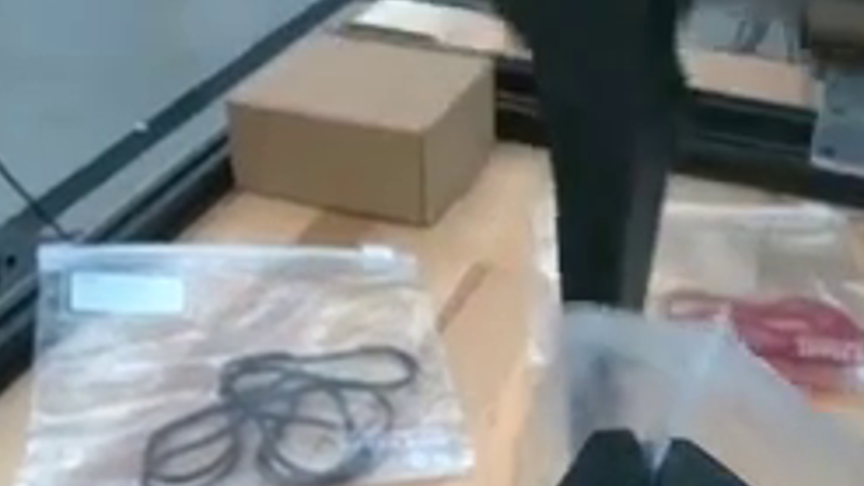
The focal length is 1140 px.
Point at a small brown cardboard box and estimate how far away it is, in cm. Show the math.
Location: (365, 113)
Edge pixels: (228, 107), (491, 147)
Apparent size = √((491 - 228)² + (147 - 107)²) = 266 px
Real size ≈ 13.7 cm
Distance from the camera = focal length · real size / apparent size = 1140 · 13.7 / 266 = 58.7 cm
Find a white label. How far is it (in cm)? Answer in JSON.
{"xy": [99, 291], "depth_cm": 47.3}
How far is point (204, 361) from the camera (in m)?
0.458
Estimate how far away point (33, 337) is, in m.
0.462
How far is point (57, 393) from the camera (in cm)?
43.6
